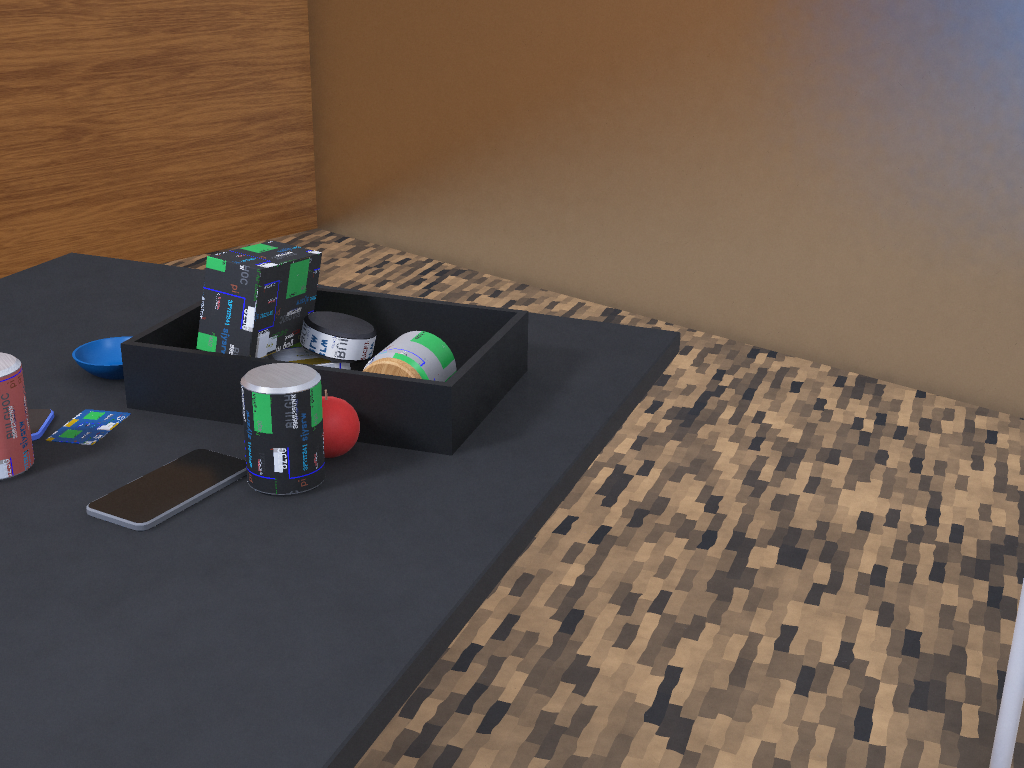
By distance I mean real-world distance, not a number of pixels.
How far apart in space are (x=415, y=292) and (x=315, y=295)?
2.725 metres

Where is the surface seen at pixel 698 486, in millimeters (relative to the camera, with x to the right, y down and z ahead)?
(421, 231, 2846)

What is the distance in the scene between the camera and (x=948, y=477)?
2907 mm

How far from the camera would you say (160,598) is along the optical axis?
101.4 cm

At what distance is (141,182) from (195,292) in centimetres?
274.3

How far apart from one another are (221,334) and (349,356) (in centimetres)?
14.8

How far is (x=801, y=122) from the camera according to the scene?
3447 millimetres

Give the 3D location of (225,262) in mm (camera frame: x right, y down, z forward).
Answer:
(-304, -129, 1340)

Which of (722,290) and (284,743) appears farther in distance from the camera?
(722,290)

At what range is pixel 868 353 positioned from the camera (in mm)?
3495

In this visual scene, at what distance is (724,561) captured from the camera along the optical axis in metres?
2.526

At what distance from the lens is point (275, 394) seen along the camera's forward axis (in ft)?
3.759

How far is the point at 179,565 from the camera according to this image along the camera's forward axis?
3.492 feet

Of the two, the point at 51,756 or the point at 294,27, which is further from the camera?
the point at 294,27

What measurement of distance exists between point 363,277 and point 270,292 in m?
3.010

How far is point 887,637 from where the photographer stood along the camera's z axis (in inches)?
89.52

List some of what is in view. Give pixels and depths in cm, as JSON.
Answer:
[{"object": "card", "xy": [88, 427], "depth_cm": 133.2}]

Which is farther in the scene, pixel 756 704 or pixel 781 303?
pixel 781 303
